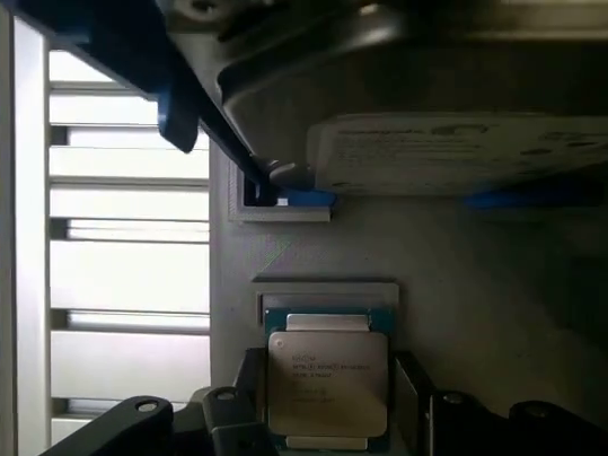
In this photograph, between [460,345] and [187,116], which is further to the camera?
[460,345]

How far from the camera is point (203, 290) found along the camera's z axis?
0.614ft

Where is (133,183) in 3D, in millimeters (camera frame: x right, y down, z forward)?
(-73, -19, 187)

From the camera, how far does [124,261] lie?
0.19 metres

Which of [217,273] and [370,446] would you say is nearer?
[370,446]

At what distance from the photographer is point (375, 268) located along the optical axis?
17.9 cm

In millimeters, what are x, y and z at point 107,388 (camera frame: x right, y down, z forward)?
(-86, 70, 189)

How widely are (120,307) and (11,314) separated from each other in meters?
0.05

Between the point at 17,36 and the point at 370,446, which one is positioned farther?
the point at 17,36

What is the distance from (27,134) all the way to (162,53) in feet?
0.58

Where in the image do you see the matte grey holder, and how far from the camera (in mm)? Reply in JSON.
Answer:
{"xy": [328, 297], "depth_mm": 171}

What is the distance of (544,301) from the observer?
17.9 cm

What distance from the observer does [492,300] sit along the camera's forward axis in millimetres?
179

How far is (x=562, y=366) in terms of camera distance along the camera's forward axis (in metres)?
0.18

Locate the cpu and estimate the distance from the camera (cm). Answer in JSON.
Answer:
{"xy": [325, 383], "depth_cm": 14.8}

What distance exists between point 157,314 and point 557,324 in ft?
0.54

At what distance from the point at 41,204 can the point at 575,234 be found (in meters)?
0.22

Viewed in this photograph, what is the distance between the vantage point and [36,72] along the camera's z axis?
18.6cm

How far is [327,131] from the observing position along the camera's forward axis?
0.07 m
